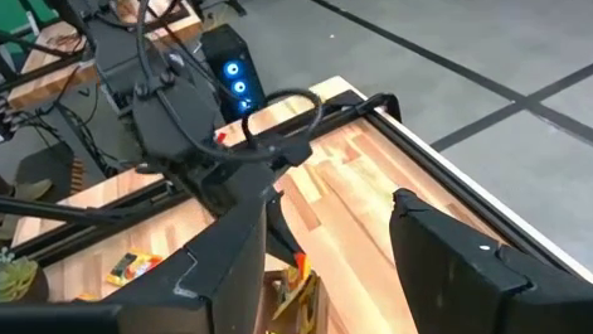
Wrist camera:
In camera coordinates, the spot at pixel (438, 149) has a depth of 1.967 m.
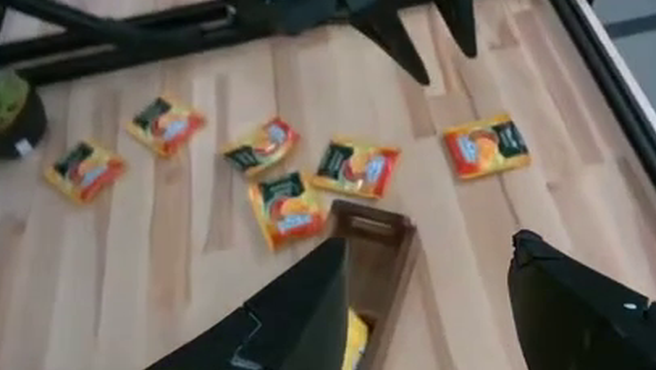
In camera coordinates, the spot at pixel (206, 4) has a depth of 0.699 m.
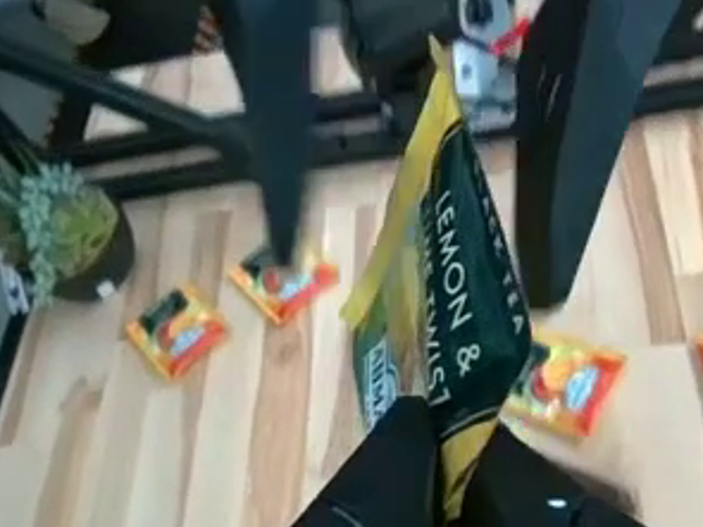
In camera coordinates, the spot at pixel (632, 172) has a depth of 0.600 m.
